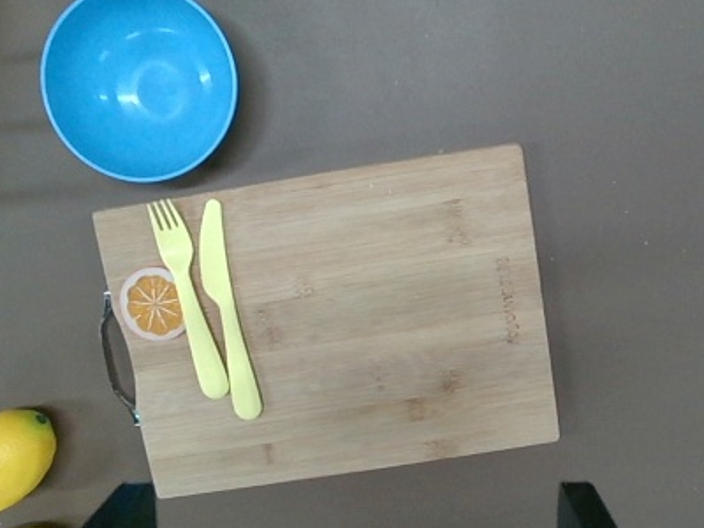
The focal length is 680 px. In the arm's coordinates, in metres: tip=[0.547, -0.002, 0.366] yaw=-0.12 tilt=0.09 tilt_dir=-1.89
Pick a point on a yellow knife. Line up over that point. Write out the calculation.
Yellow knife: pixel (213, 254)
Going straight down, the gripper lands at: (396, 239)
Error right in the picture ≈ -0.138 m
Error up in the picture ≈ -0.008 m
Picture right, in the arm's axes = (cos(yaw), sin(yaw)) = (cos(-0.12), sin(-0.12)) = (0.993, -0.120)
Picture up, in the arm's axes = (-sin(yaw), cos(yaw)) = (0.120, 0.993)
Move = error right · picture right + error up · picture up = -0.138 · (0.993, -0.120) + (-0.008) · (0.120, 0.993) = (-0.138, 0.009) m
Goal = tip + move = (0.547, -0.002) + (-0.138, 0.009) = (0.409, 0.007) m
Distance to move = √((-0.138)² + 0.009²) = 0.138 m
Already lined up (within 0.02 m)? 0.138 ≥ 0.02, so no
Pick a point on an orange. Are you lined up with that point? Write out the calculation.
Orange: pixel (152, 310)
Going straight down, the gripper lands at: (396, 239)
Error right in the picture ≈ -0.188 m
Error up in the picture ≈ -0.050 m
Picture right, in the arm's axes = (cos(yaw), sin(yaw)) = (cos(-0.12), sin(-0.12)) = (0.993, -0.120)
Picture up, in the arm's axes = (-sin(yaw), cos(yaw)) = (0.120, 0.993)
Move = error right · picture right + error up · picture up = -0.188 · (0.993, -0.120) + (-0.050) · (0.120, 0.993) = (-0.193, -0.027) m
Goal = tip + move = (0.547, -0.002) + (-0.193, -0.027) = (0.354, -0.029) m
Distance to move = √((-0.193)² + (-0.027)²) = 0.195 m
Lined up (within 0.02 m)? 0.195 ≥ 0.02, so no
